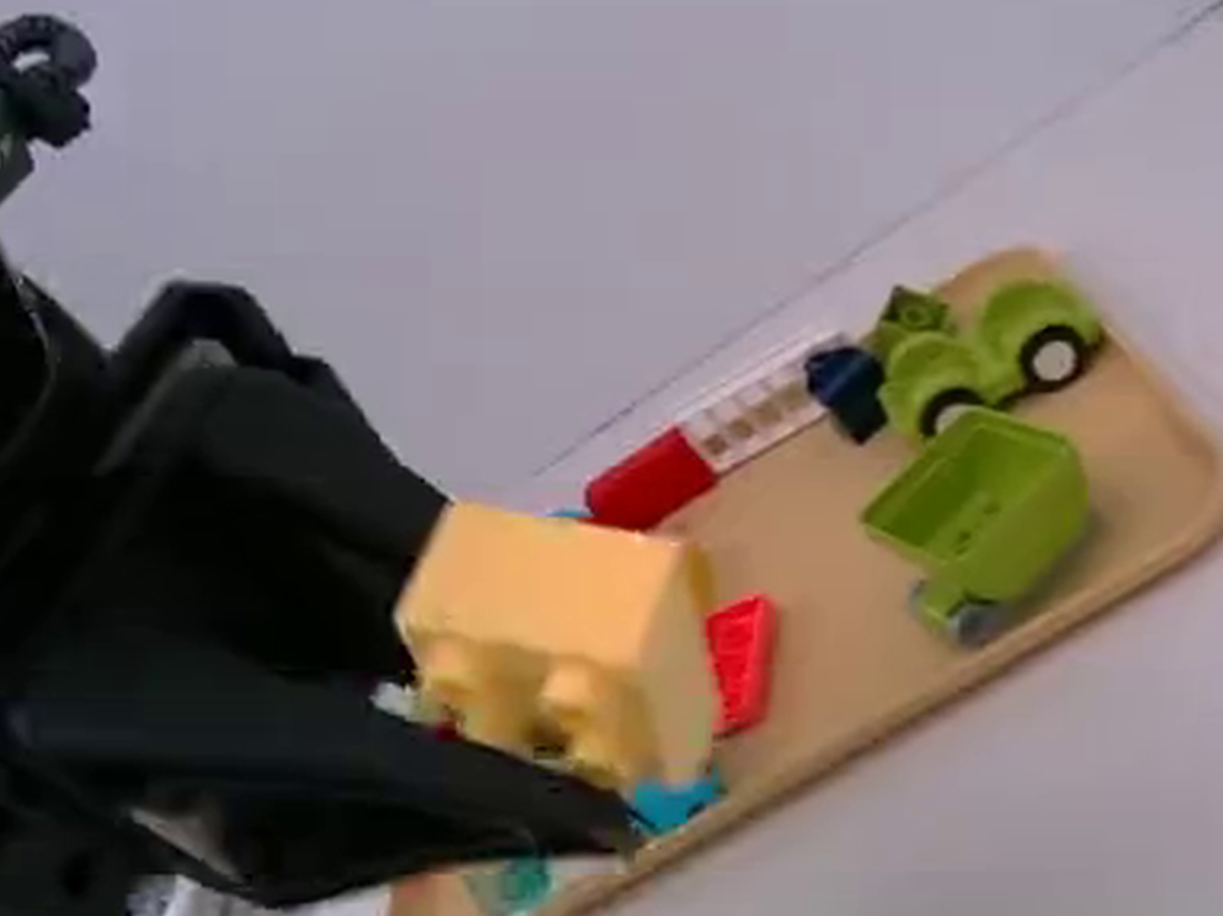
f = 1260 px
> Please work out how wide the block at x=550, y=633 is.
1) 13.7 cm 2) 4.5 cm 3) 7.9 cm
2
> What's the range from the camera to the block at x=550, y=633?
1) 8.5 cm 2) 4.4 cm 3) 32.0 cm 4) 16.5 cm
4
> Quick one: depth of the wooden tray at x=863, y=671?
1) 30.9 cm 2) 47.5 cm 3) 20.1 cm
2
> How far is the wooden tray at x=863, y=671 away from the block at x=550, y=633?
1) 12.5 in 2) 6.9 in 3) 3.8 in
1
